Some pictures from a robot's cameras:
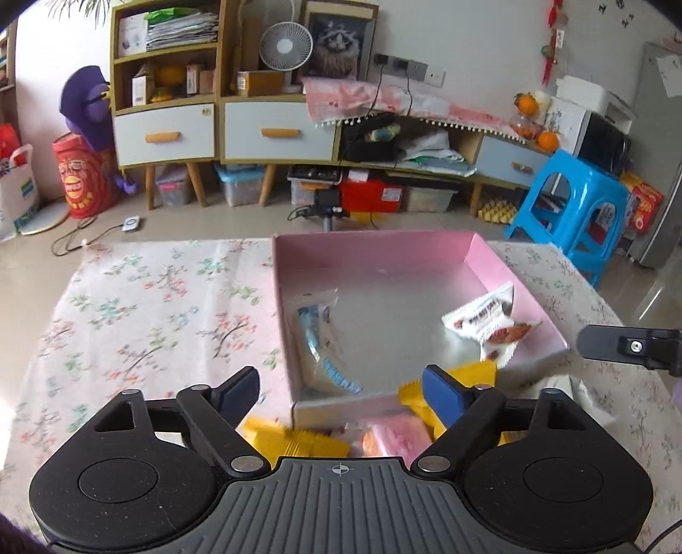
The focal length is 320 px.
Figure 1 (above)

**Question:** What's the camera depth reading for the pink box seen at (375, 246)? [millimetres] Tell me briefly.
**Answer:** It's roughly 352 mm from the lens.

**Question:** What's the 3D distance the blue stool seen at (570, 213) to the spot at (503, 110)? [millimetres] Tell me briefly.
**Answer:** Close to 628 mm.

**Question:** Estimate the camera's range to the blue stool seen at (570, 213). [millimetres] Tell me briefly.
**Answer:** It's roughly 862 mm from the lens.

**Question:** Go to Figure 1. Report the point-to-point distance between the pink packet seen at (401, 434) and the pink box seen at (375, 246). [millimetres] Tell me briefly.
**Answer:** Estimated: 222 mm.

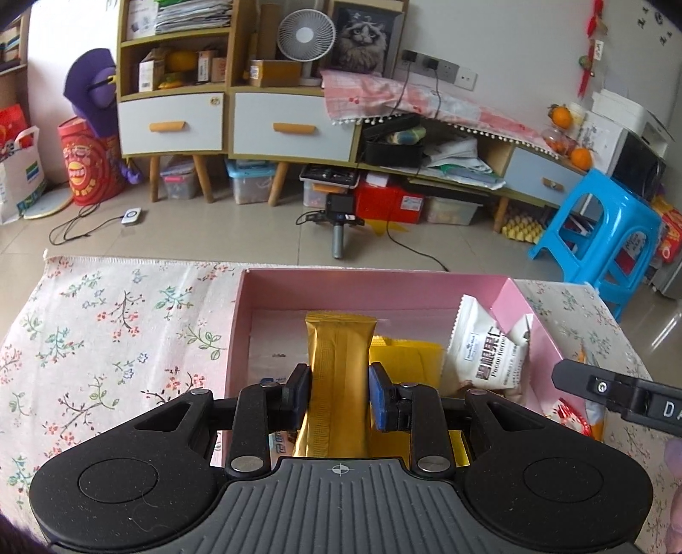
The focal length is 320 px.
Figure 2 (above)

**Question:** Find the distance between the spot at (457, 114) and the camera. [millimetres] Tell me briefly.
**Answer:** 831 mm.

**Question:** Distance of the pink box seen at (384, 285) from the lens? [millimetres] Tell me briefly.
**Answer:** I'd say 268 mm.

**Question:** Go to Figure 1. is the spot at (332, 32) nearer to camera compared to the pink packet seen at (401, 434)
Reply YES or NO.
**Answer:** NO.

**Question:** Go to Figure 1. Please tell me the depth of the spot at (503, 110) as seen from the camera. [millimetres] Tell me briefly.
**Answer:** About 1141 mm.

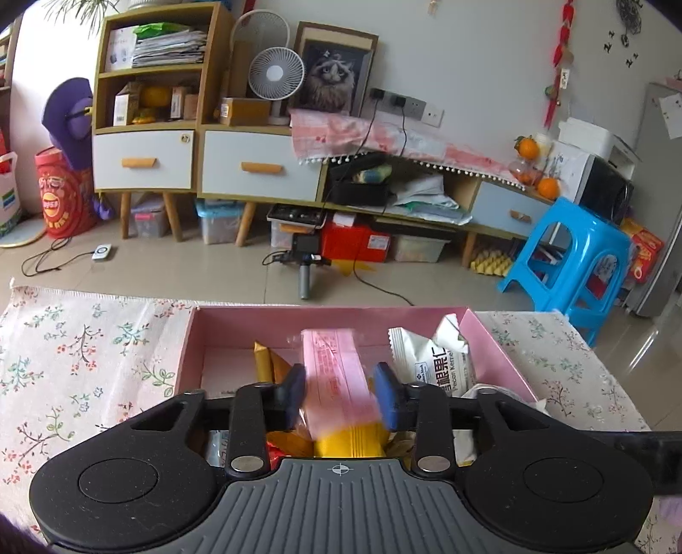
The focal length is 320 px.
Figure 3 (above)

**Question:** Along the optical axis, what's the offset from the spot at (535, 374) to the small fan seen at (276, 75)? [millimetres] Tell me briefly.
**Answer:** Around 495 mm deeper.

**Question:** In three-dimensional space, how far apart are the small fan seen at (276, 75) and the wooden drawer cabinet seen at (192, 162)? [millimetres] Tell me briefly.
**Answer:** roughly 372 mm

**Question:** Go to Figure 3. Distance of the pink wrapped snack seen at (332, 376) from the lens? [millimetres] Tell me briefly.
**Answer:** Approximately 149 mm.

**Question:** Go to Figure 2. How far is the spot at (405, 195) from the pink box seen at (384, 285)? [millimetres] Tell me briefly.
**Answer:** 823 mm or so.

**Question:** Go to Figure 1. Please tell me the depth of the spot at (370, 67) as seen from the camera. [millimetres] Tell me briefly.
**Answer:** 993 mm.

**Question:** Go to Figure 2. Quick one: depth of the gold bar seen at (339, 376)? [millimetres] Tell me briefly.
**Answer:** I'd estimate 142 mm.

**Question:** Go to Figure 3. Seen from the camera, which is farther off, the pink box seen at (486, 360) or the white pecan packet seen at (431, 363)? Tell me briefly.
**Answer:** The pink box is further.

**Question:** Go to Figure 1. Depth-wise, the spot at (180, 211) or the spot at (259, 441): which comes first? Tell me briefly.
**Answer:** That would be the spot at (259, 441).

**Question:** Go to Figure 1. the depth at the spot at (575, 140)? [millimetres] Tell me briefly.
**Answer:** About 989 mm from the camera.

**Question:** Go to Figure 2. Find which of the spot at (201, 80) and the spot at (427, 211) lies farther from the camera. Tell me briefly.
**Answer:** The spot at (427, 211) is further away.

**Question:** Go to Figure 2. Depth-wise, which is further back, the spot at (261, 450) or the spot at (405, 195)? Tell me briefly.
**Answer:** The spot at (405, 195) is more distant.

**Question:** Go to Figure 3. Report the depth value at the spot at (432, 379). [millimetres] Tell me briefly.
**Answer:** 212 mm.

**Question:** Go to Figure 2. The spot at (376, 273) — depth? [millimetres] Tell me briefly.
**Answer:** It's about 258 mm away.

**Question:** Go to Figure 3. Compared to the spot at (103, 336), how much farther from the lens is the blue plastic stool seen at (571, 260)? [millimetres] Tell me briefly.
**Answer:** That's about 597 mm.

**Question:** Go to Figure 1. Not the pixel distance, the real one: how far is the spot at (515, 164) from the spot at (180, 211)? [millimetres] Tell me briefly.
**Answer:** I'd say 1309 mm.

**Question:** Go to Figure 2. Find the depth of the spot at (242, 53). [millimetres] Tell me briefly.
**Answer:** 711 mm, roughly.

